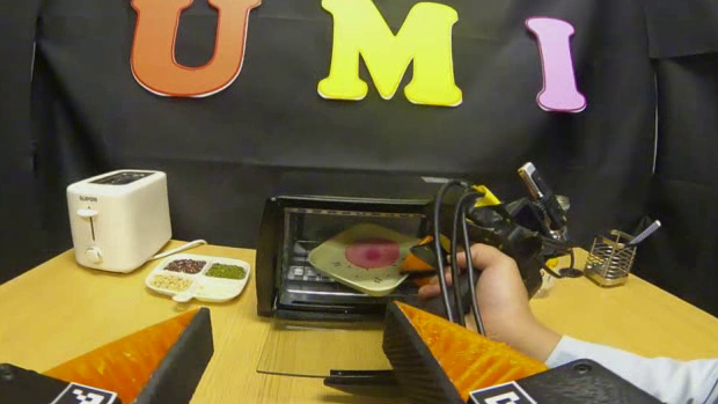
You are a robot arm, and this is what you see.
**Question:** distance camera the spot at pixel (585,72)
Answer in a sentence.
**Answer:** It's roughly 81.0 cm from the lens.

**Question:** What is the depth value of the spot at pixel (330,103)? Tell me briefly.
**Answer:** Depth: 75.7 cm.

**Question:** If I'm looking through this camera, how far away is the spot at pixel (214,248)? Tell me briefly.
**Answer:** Around 69.2 cm.

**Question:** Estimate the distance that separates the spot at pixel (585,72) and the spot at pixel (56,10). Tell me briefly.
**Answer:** Around 136.6 cm.

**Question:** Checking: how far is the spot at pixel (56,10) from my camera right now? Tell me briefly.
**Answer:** 53.0 cm.

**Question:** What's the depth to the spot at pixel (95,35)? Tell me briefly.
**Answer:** 59.7 cm, roughly.

